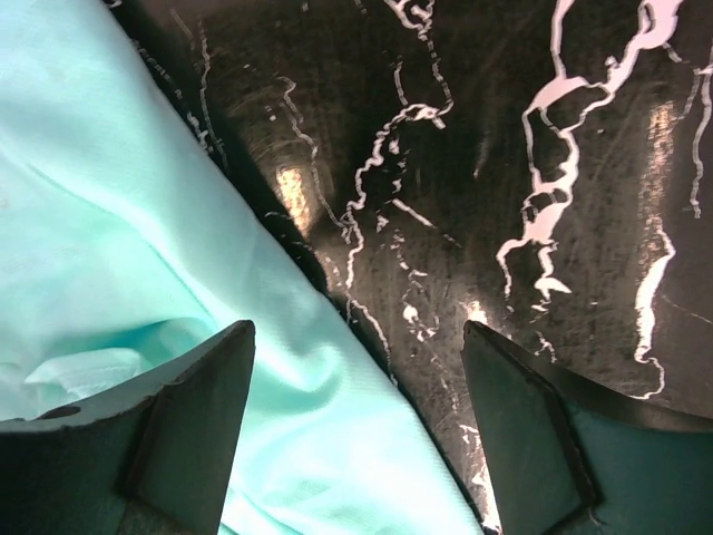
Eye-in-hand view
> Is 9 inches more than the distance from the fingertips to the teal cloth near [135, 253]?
Yes
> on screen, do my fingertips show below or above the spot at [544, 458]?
Above
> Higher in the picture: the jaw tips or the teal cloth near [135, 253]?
The teal cloth near [135, 253]
